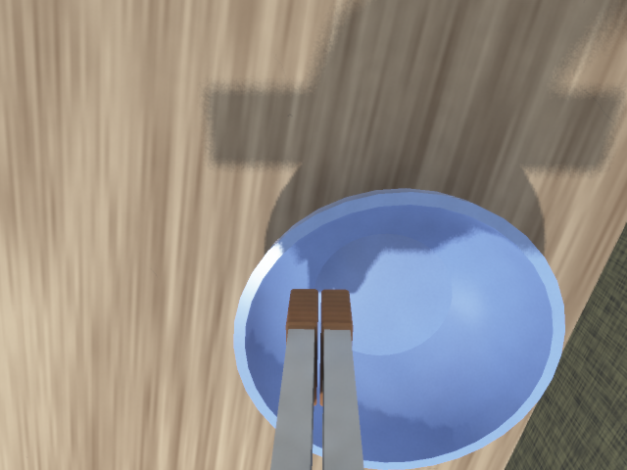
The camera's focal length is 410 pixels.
The straight-line distance between the bowl located at (416, 321) and the surface at (8, 182) is 13.8 centimeters.
Between the surface at (445, 211) and the surface at (70, 269), the greater distance from the camera belongs to the surface at (70, 269).
Measured from the camera, the bowl located at (416, 321) is 13.6 centimeters away.
The 3D distance between the surface at (70, 269) and the surface at (571, 446) comes to 70.6 centimeters.
Of the two, the surface at (560, 259) and the surface at (38, 422), the farther is the surface at (38, 422).
Looking through the camera, the surface at (8, 182) is about 12.8 centimeters away.
Judging by eye, the surface at (571, 446) is 59.0 centimeters from the camera.
Along the camera's viewing axis, the surface at (522, 427) is 15.6 centimeters out.
